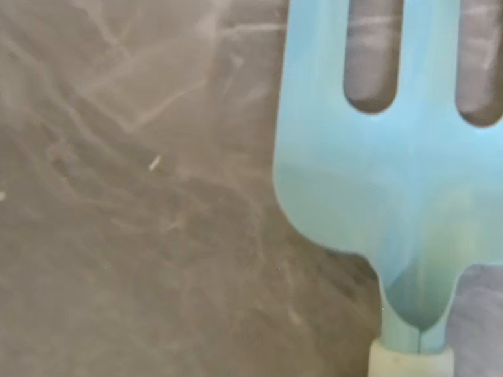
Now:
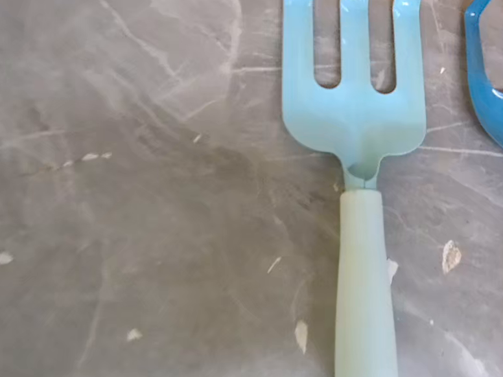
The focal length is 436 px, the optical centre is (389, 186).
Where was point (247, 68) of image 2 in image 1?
[247, 26]
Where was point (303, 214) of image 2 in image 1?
[341, 306]
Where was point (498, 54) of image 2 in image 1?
out of view
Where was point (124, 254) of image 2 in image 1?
[29, 374]
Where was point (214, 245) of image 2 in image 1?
[183, 362]
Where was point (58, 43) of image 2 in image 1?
out of view
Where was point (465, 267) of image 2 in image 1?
out of view
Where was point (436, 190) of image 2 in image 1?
out of view
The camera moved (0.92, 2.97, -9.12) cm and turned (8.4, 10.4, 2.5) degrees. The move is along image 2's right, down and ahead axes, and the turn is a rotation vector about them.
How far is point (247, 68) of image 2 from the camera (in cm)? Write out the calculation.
Match in image 1: (247, 26)
Lens distortion: small, but non-square pixels can throw off triangulation
Depth by eye ≈ 18.9 cm
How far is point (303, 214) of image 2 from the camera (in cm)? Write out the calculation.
Match in image 1: (341, 306)
Lens distortion: small, but non-square pixels can throw off triangulation
Depth by eye ≈ 18.3 cm
